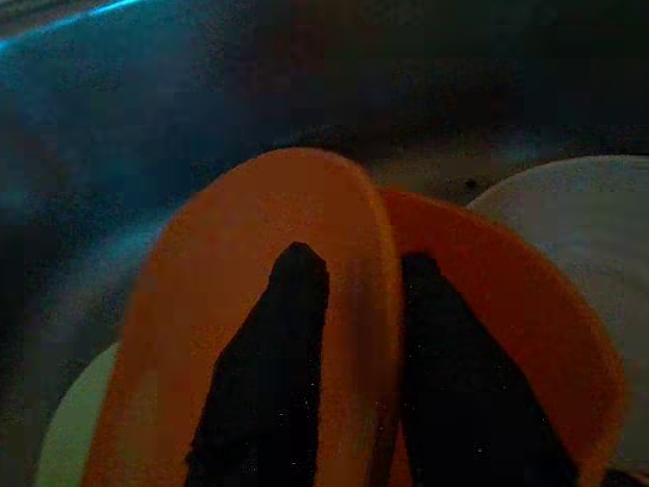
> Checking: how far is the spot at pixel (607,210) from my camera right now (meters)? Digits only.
0.222
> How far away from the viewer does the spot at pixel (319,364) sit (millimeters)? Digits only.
69
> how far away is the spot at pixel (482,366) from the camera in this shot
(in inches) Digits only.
2.5
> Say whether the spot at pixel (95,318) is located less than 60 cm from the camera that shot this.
yes
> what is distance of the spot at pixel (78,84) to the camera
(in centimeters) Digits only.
22.5
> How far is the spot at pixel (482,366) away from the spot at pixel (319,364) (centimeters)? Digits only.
2.6
